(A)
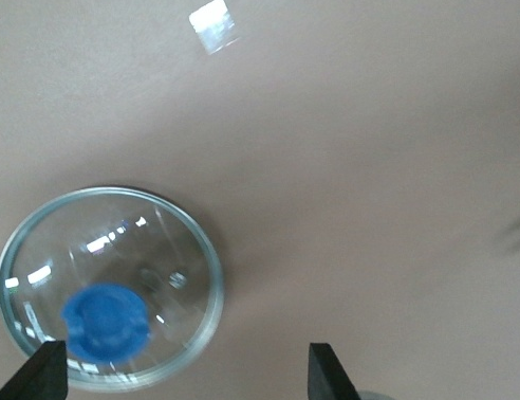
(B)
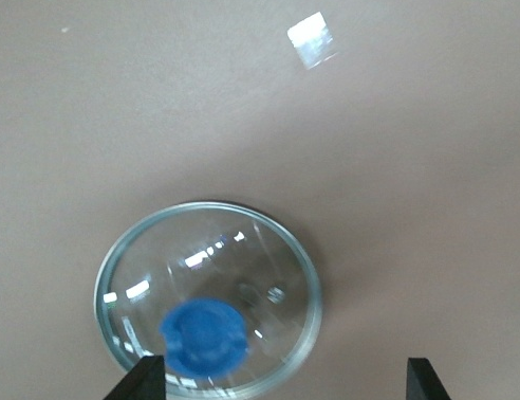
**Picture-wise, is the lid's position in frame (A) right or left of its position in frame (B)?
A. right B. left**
B

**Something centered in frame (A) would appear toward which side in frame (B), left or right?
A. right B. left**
A

